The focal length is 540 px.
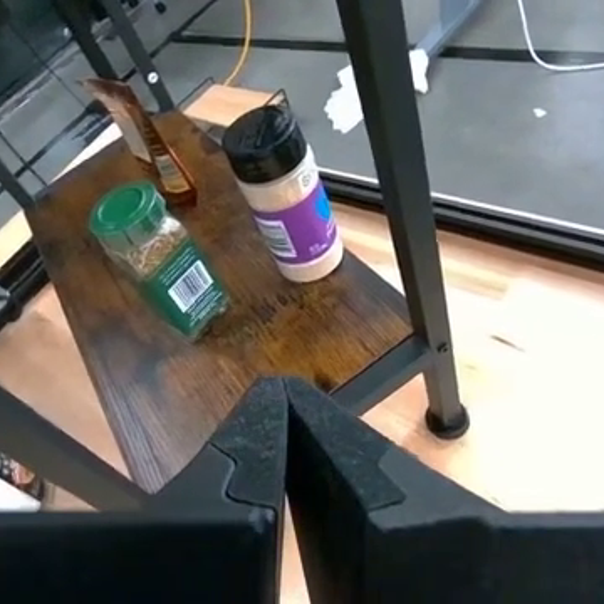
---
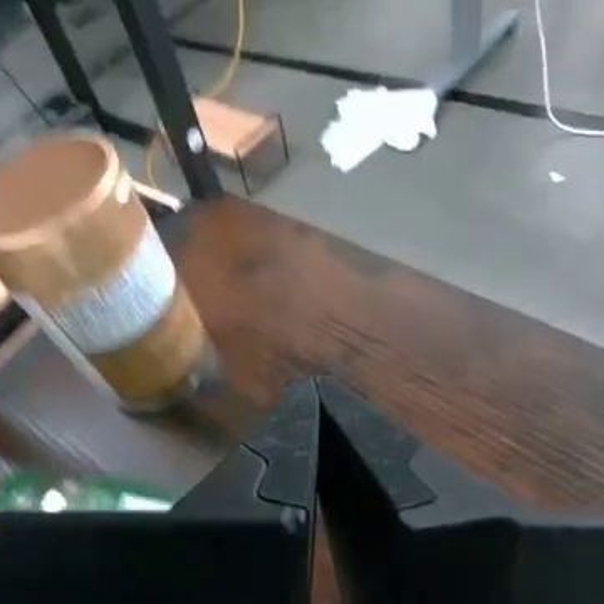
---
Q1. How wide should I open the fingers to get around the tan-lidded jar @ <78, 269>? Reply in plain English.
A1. Approximately 5.3 centimeters.

